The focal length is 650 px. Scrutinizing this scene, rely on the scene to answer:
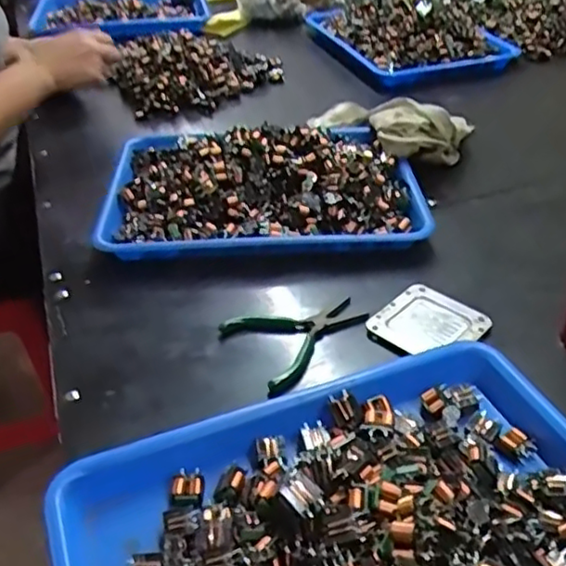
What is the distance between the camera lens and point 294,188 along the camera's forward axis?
66.7cm

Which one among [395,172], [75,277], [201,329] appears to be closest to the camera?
[201,329]

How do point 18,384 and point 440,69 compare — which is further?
point 18,384

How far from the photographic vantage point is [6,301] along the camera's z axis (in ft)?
3.340

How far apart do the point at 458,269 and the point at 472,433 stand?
0.692ft

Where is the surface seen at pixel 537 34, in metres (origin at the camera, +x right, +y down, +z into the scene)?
(0.429, -0.418, 1.100)

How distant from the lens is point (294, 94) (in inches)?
40.72

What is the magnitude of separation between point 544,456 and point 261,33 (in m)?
1.023

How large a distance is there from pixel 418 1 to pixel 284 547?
96.0cm

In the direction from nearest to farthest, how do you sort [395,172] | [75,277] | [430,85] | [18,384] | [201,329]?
[201,329] → [75,277] → [395,172] → [430,85] → [18,384]

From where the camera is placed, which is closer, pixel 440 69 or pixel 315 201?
pixel 315 201

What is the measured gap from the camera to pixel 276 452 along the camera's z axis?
1.457ft

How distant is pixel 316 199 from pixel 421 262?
0.399 ft

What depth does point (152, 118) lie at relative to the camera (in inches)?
36.67

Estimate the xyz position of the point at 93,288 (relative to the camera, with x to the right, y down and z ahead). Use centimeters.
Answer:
(-17.8, 0.5, 61.2)

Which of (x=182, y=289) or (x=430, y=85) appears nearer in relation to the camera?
(x=182, y=289)

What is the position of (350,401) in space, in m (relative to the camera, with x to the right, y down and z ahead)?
(0.047, 0.083, 0.457)

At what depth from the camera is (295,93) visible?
1036 mm

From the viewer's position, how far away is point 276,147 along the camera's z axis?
0.685 m

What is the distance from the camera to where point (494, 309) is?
1.911 ft

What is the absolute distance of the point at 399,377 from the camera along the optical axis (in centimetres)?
48.4

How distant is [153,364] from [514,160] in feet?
2.270

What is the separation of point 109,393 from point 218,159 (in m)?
0.303
